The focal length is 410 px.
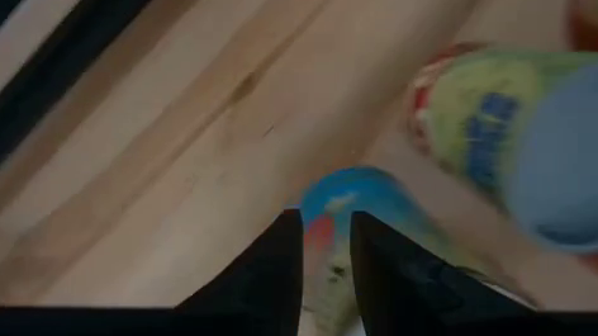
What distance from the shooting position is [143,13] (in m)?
0.207

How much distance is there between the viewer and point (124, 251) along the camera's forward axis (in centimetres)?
24.8

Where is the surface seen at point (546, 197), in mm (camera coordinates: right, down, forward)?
(82, 10, 135)

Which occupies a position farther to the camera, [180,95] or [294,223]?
[180,95]

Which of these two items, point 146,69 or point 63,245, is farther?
point 63,245

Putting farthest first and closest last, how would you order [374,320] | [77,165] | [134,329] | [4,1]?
[77,165] → [4,1] → [374,320] → [134,329]

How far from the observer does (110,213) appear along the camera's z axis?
0.785 feet

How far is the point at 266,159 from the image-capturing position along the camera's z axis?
0.242 meters

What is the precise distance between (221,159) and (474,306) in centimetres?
19.3

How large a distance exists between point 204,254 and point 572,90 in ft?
0.689

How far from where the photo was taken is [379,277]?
0.082 metres

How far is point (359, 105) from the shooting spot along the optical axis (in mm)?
239

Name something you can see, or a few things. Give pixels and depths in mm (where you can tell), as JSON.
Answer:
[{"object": "blue-topped can", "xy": [350, 204]}, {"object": "green-labelled can", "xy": [546, 140], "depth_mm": 127}]

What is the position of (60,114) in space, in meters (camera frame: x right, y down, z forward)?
(-0.128, -0.028, 0.217)

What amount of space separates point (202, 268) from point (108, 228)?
0.200 feet

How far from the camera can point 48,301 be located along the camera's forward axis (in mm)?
252

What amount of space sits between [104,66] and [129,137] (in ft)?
0.130

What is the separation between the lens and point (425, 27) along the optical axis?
23.0cm
